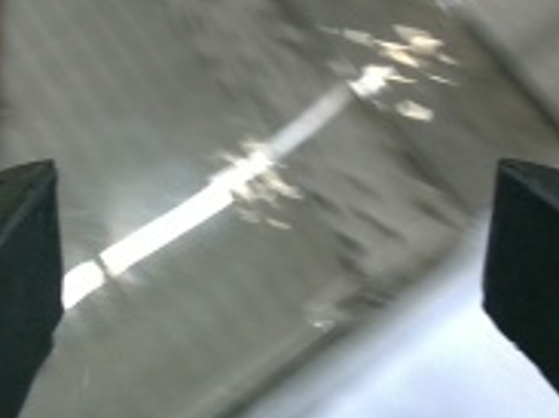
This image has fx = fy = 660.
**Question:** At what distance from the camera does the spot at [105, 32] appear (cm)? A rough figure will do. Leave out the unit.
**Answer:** 25

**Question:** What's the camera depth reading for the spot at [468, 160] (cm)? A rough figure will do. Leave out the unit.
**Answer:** 26

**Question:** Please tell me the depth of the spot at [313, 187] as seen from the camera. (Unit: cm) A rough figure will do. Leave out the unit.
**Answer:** 25

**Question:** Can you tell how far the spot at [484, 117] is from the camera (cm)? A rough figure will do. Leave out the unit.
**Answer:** 27

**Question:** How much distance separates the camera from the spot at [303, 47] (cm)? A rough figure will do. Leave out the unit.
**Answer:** 26

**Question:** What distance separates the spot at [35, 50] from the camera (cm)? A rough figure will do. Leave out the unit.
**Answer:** 24

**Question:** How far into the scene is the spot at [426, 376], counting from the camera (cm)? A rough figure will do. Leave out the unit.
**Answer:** 24

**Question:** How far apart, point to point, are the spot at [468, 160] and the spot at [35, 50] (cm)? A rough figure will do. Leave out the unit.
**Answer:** 17

